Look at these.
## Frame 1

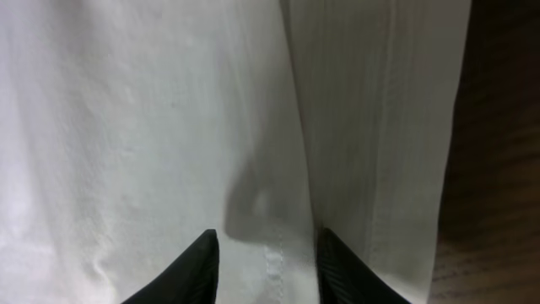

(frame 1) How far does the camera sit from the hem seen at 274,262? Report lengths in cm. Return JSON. {"value_cm": 10.3}
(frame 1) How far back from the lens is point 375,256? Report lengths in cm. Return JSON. {"value_cm": 9.2}
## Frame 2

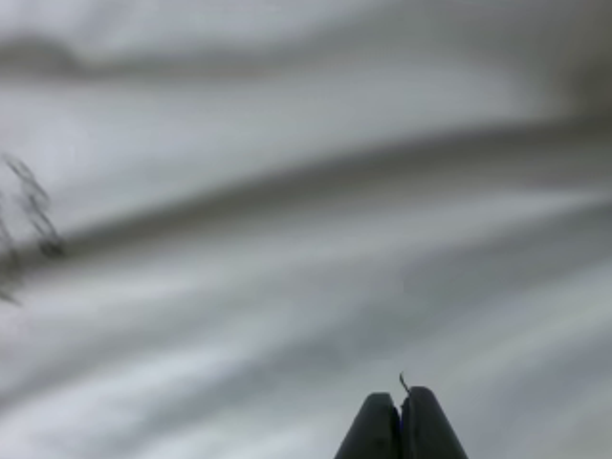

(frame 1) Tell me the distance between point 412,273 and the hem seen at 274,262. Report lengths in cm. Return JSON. {"value_cm": 4.7}
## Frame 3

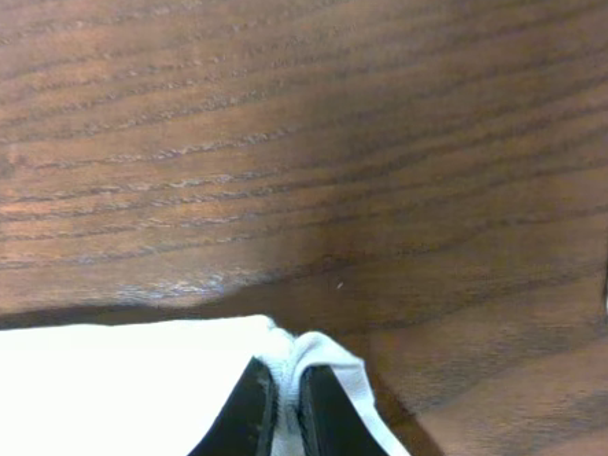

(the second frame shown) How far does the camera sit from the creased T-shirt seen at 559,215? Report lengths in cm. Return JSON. {"value_cm": 14.3}
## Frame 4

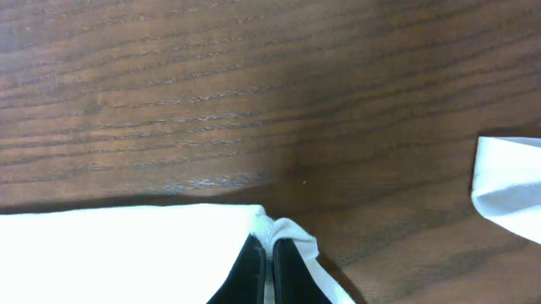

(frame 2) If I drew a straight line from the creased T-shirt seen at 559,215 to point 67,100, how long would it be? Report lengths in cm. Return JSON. {"value_cm": 17.2}
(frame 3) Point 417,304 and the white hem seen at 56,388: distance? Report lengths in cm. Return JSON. {"value_cm": 10.6}
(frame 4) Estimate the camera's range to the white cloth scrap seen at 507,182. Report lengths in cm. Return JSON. {"value_cm": 10.4}
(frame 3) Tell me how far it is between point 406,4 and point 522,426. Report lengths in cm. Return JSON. {"value_cm": 11.8}
